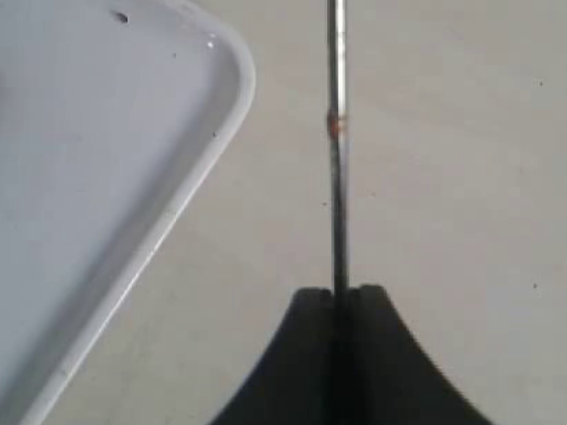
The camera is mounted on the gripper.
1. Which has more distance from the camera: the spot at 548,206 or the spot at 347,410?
the spot at 548,206
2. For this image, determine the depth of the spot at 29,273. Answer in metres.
about 0.27 m
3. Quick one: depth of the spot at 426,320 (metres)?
about 0.27 m
